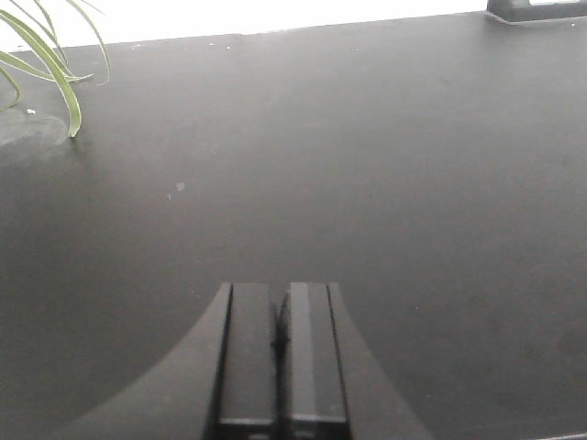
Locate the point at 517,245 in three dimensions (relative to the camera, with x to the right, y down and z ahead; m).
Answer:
(0.162, 0.031, 0.315)

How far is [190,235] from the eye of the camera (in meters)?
0.355

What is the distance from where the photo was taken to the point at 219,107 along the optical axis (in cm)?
55.2

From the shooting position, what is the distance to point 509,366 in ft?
0.783

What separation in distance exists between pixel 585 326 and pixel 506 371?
0.199 ft

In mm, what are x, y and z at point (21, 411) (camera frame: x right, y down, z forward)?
(-136, 111, 237)

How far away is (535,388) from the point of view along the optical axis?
0.745ft

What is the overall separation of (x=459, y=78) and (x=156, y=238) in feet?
1.380

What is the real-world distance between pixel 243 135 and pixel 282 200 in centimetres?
13.3

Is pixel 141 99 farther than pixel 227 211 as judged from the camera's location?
Yes

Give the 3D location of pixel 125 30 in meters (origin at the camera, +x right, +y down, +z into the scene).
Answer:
(-0.267, -0.286, 0.771)

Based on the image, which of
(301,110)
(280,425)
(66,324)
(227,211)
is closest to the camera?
(280,425)

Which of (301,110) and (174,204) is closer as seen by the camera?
(174,204)

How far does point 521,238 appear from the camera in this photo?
32.0 cm

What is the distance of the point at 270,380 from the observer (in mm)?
84

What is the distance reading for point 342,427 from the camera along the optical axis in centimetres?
7.3

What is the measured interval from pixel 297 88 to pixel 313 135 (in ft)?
0.430

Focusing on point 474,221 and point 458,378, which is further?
point 474,221

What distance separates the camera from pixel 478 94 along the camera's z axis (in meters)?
0.518

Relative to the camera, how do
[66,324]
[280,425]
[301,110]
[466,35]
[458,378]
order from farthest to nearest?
[466,35], [301,110], [66,324], [458,378], [280,425]

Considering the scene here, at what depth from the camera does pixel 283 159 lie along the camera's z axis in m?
0.438

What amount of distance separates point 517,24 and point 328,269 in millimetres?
618

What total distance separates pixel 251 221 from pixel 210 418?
293mm
